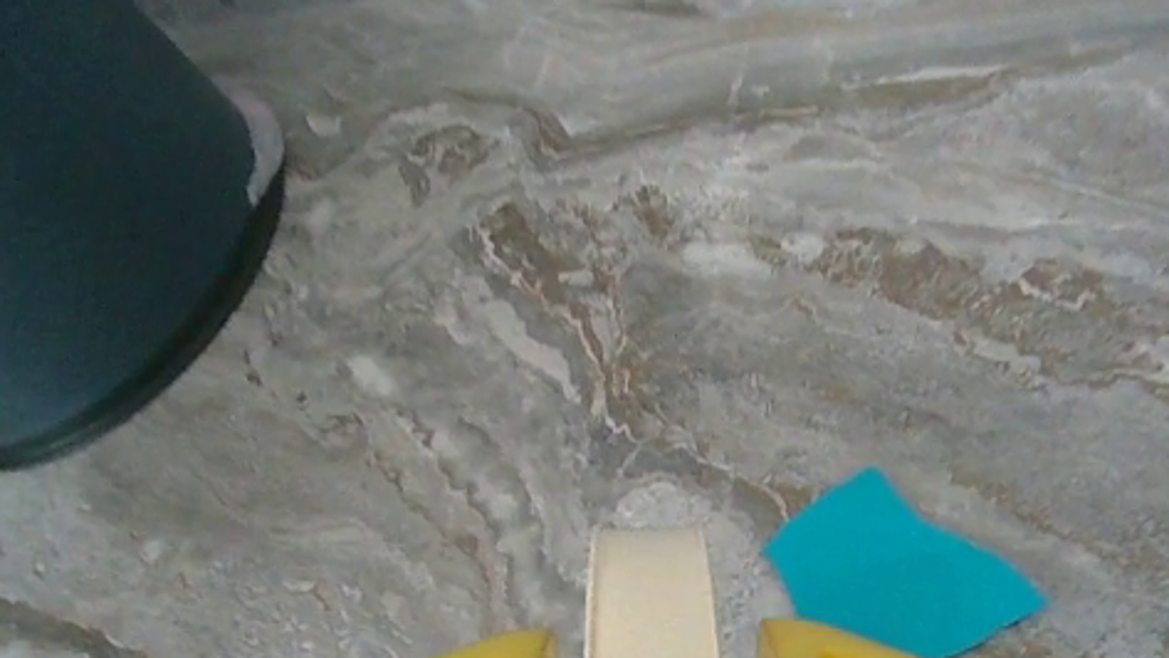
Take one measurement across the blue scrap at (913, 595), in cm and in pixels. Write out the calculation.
Real span ≈ 6.5 cm
Edge pixels: (799, 515), (981, 643)
Span in the image = √((981 - 799)² + (643 - 515)²) = 223 px
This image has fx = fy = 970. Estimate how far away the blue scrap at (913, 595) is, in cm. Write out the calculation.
Distance from the camera = focal length · real span / span in the image = 970 · 6.5 / 223 = 28.3 cm
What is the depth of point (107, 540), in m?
0.41
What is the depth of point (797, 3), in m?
0.44
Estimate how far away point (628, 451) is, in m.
0.34
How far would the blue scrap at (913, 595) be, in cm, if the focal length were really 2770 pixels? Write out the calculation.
Distance from the camera = focal length · real span / span in the image = 2770 · 6.5 / 223 = 80.7 cm
